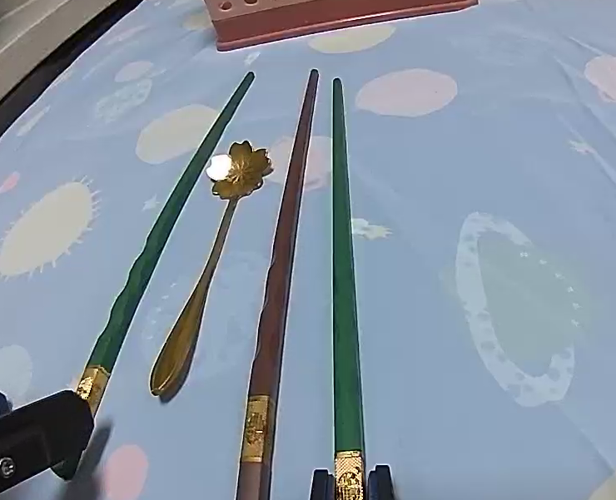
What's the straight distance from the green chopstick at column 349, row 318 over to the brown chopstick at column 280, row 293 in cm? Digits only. 3
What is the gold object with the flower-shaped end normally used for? Stirring or scooping food and drinks
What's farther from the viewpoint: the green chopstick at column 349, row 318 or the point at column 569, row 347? green chopstick at column 349, row 318
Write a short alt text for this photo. Three chopsticks and a gold flower-shaped spoon lie on a light blue patterned cloth.
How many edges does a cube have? 12
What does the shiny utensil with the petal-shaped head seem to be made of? Gold-coloured metal
